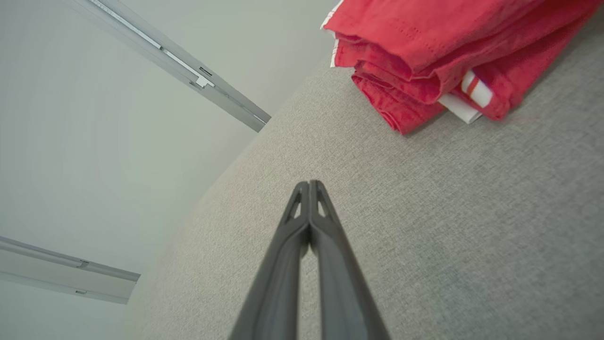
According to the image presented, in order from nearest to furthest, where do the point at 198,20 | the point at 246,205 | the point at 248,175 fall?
the point at 246,205, the point at 248,175, the point at 198,20

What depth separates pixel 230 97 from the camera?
707mm

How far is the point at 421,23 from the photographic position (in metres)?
0.126

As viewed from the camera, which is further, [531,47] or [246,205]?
[246,205]

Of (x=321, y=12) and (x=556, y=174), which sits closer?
(x=556, y=174)

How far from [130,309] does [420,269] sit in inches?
27.29

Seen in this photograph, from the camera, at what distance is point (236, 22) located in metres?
0.595

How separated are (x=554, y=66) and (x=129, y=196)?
3.525 feet

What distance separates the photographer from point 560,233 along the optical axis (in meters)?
0.100

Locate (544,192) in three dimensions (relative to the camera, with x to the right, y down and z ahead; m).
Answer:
(0.117, 0.013, 0.109)

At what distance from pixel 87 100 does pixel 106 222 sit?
520 mm

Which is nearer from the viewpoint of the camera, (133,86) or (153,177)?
(133,86)

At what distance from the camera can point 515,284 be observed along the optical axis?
103mm

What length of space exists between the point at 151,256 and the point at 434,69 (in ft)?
4.287

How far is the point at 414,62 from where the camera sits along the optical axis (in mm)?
121

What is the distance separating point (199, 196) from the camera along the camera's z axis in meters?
0.905

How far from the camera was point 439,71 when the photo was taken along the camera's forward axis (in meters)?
0.122

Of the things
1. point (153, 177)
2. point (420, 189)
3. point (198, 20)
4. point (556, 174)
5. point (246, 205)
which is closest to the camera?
point (556, 174)

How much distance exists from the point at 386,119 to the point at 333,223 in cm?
13.2

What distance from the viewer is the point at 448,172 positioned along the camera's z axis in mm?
144

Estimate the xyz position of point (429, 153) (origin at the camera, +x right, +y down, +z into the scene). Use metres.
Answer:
(0.087, -0.010, 0.160)

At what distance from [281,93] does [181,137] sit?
13.78 inches

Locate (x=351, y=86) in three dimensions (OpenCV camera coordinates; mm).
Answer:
(56, -93, 266)
